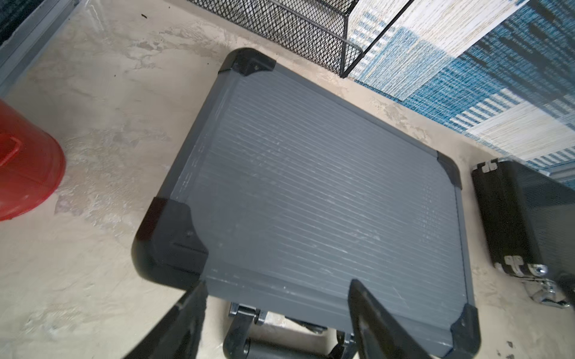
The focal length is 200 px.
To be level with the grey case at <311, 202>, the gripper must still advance 3.1 in.
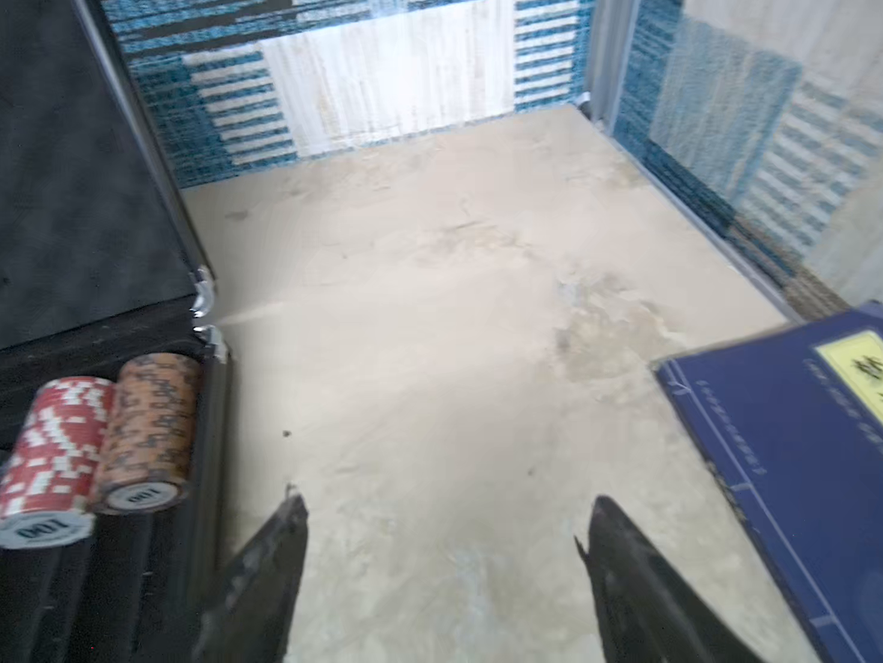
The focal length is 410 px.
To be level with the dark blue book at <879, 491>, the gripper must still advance 2.9 in.
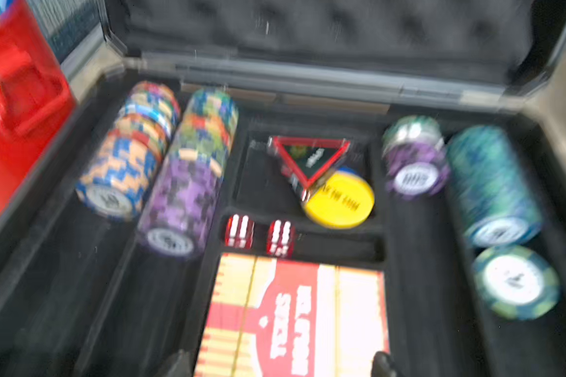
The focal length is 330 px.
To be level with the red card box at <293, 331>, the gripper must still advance 2.1 in.
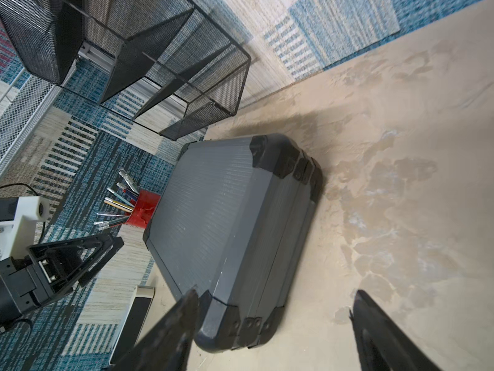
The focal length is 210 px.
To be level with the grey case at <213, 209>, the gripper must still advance 6.5 in.
